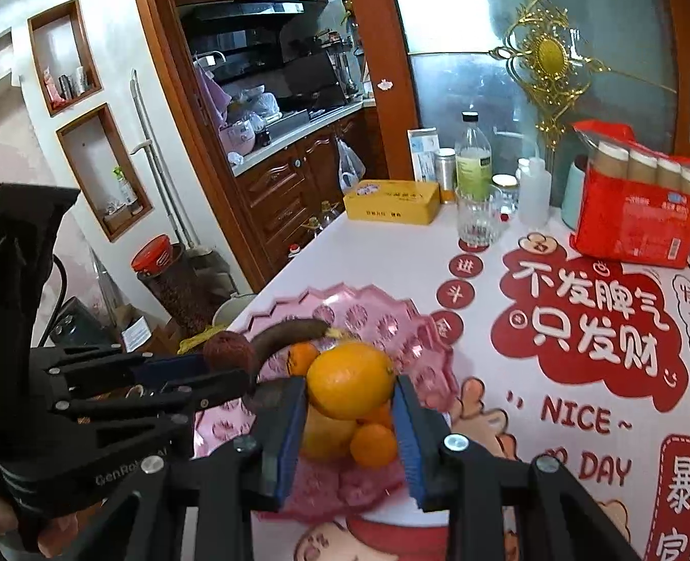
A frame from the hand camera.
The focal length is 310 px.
Seen from the camera, the spot at pixel x=477, y=379 lies at a depth of 32.0 cm.
Of the two, the spot at pixel x=287, y=324 and the orange at x=350, y=379, the one nearest the camera is the orange at x=350, y=379.
From the viewpoint of this photo, the spot at pixel x=523, y=276 is 42.6 cm away.
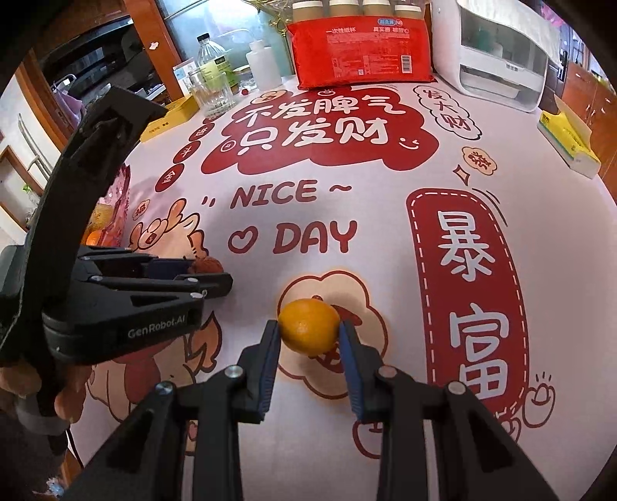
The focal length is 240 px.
Seen from the camera, the spot at pixel x=440, y=165 lies at a depth of 21.6 cm.
Of the two, the spot at pixel x=203, y=138 and the lychee at x=208, y=265, the one nearest the camera is the lychee at x=208, y=265.
From the viewpoint of this photo, the spot at pixel x=335, y=127 is 28.1 cm away.
